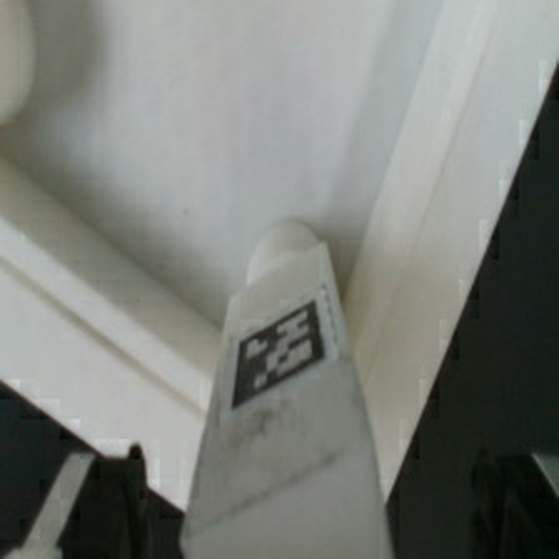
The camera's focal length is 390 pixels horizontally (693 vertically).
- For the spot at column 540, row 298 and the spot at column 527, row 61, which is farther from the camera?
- the spot at column 540, row 298
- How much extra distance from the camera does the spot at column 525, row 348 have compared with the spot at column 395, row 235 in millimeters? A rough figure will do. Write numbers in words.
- thirty-nine millimetres
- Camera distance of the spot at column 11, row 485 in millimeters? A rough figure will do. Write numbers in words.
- one hundred sixty-two millimetres
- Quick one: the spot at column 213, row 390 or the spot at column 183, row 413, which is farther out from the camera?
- the spot at column 183, row 413
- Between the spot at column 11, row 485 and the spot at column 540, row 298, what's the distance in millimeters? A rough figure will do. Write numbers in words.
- two hundred seventeen millimetres
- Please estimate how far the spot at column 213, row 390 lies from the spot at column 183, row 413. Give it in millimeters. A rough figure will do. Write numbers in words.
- forty-eight millimetres
